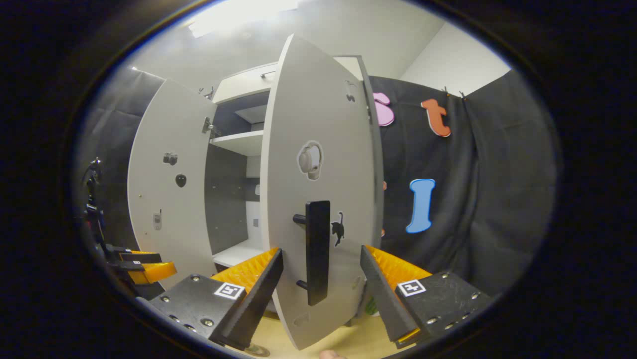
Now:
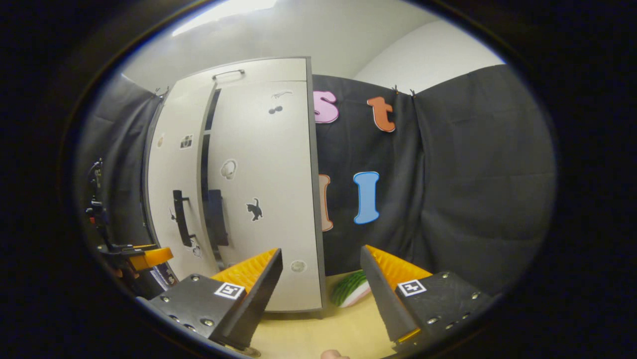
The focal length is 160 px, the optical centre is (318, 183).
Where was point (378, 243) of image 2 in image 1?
[424, 253]
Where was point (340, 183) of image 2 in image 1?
[396, 190]
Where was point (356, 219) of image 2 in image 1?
[408, 228]
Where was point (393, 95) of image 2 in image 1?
[445, 97]
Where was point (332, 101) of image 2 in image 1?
[386, 104]
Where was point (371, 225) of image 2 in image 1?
[422, 235]
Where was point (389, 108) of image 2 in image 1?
[443, 111]
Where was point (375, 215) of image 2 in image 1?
[427, 225]
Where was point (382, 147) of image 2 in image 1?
[439, 153]
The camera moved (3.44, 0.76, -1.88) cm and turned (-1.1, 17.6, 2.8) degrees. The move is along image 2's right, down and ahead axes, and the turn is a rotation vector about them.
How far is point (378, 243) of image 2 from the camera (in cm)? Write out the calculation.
Same point in image 1: (424, 253)
Lens distortion: too large to triangulate
Estimated depth ≈ 92.3 cm
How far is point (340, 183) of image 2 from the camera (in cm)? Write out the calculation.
Same point in image 1: (396, 190)
Lens distortion: too large to triangulate
Estimated depth ≈ 82.6 cm
